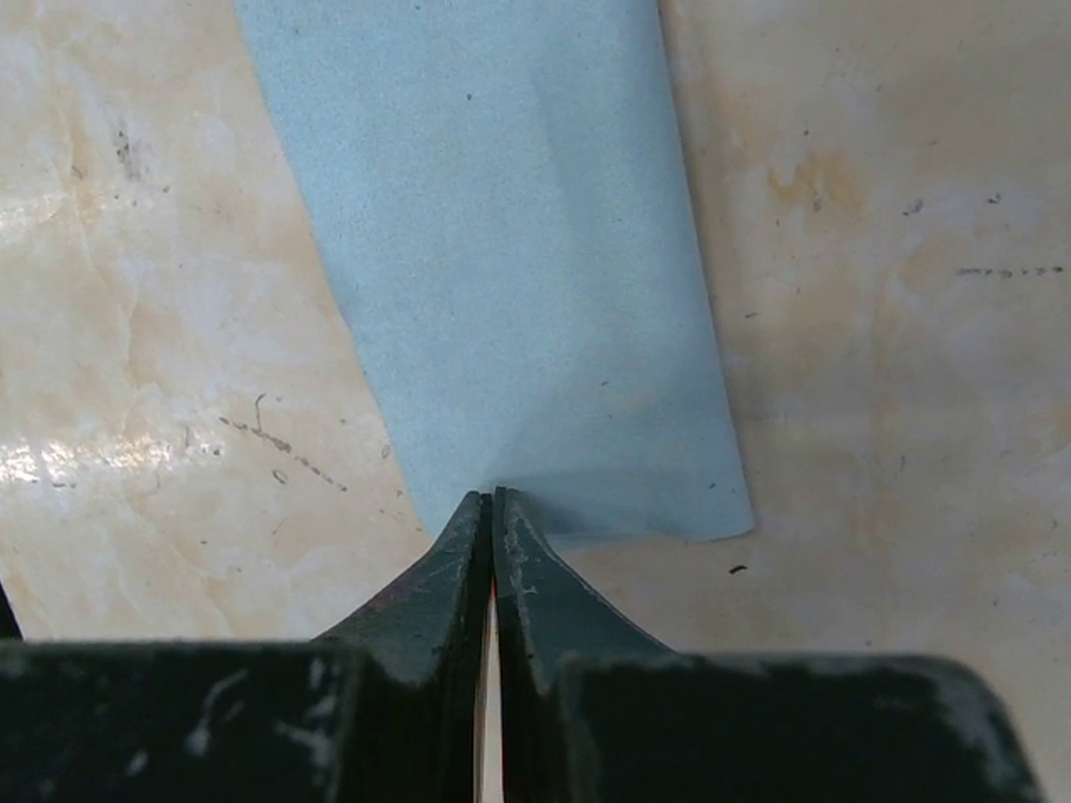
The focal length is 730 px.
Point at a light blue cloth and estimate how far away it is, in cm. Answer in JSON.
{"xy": [474, 116], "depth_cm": 12.9}
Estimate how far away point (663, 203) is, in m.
0.125
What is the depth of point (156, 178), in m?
0.147
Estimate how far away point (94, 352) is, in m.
0.163
